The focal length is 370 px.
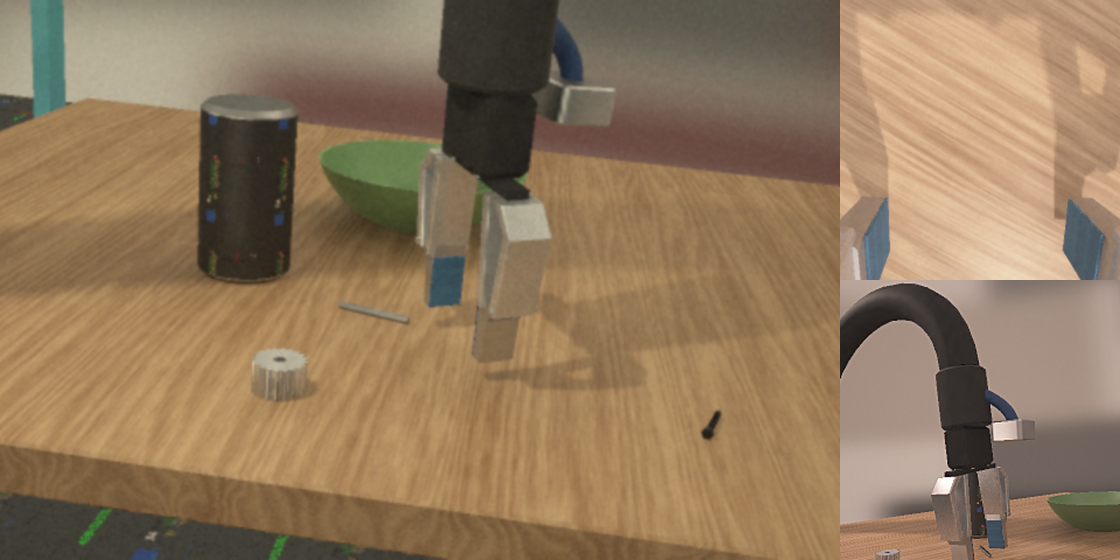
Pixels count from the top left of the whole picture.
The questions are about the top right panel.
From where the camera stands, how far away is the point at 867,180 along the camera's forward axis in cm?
14.9

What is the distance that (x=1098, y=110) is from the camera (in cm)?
14.6

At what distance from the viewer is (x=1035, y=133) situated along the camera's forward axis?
0.482 ft

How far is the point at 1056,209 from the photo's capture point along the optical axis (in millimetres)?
152

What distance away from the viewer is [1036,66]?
0.143 meters

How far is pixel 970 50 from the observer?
0.466 feet

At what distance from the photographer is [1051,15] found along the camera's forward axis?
5.54 inches

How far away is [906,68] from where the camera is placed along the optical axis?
0.468ft
